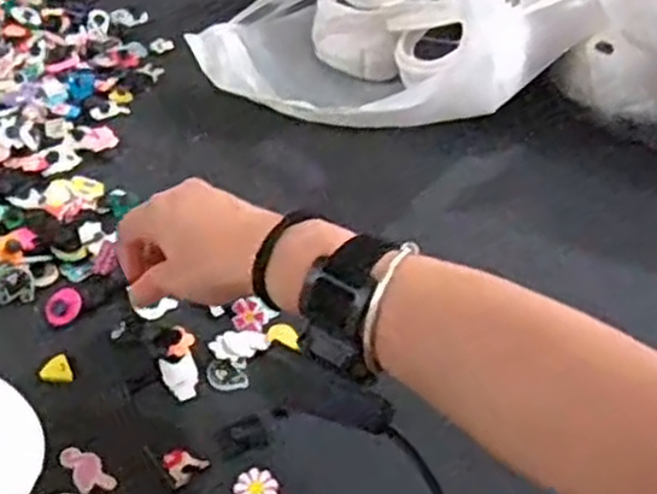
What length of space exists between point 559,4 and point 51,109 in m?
0.44

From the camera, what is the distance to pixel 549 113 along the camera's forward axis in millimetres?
714

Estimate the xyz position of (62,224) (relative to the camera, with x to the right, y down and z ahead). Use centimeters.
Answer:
(-19.3, -1.6, 59.9)

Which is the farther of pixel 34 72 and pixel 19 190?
pixel 34 72

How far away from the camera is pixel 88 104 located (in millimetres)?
726

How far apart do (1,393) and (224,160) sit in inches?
12.34

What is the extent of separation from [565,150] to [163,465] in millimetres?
424

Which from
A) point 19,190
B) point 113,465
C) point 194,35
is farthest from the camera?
point 194,35

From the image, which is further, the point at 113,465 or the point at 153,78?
the point at 153,78

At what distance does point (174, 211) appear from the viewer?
1.575ft

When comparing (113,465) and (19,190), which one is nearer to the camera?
(113,465)

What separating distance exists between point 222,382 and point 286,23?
1.274 ft

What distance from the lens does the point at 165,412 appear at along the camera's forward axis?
0.52m

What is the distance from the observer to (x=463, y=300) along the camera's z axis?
0.38 metres

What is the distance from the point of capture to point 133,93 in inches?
29.28

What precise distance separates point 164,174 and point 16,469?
1.027ft

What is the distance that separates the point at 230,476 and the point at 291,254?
0.14 m

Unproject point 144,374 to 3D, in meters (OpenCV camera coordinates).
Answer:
(-0.118, 0.081, 0.533)

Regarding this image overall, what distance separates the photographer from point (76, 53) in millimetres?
771

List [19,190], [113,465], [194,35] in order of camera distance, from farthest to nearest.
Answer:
[194,35]
[19,190]
[113,465]

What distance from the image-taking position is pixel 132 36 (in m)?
0.82

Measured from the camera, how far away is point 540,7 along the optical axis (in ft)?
2.31

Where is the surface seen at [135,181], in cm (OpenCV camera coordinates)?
(-15.4, -5.2, 66.0)
